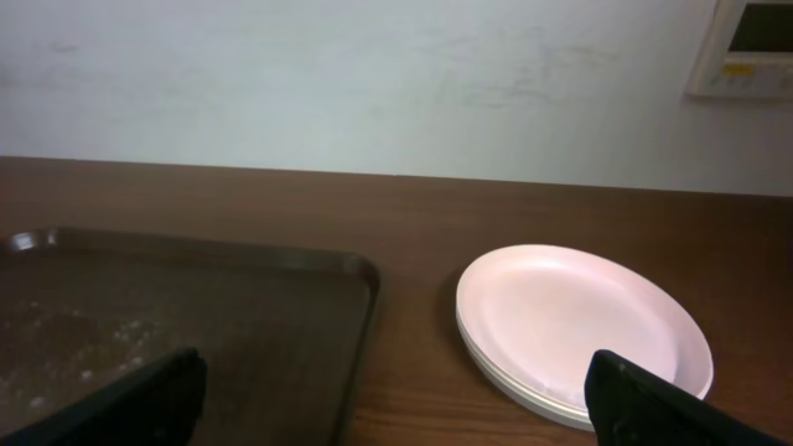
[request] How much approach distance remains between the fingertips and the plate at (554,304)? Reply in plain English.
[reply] Estimated 0.226m.
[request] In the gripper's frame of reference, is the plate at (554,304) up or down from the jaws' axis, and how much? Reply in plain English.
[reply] It's 0.146m down.
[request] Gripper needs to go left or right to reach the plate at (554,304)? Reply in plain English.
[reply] Right, as far as I can tell.
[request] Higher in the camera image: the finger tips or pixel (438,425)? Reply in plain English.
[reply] The finger tips are higher in the camera image.
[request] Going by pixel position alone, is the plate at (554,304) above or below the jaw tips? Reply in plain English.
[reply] In the picture, the plate at (554,304) is above the jaw tips.
